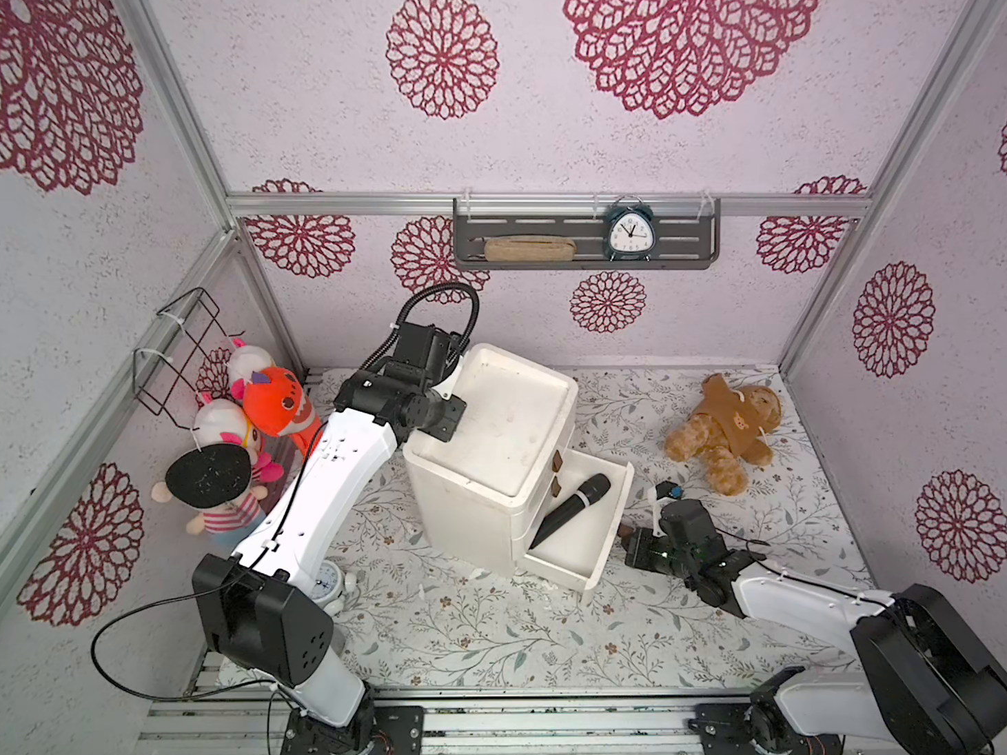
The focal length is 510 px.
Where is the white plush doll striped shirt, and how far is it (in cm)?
(216, 420), 87.0 cm
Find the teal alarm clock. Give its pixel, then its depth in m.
(631, 231), 0.915 m
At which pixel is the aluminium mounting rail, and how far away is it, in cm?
(164, 736), 76.6 cm
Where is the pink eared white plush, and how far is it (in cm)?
(245, 360), 96.7 cm
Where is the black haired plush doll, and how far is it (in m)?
(214, 479), 0.780 m
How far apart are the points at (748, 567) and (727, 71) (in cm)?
74.6
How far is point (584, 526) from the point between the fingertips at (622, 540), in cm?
8.9
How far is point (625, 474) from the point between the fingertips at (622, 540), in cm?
12.3
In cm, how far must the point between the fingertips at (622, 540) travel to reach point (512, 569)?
20.2
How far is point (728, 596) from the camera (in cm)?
64.8
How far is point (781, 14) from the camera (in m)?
0.747
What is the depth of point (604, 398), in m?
1.188
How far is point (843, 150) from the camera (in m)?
0.898
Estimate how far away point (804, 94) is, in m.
0.829
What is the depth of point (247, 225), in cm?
98.9
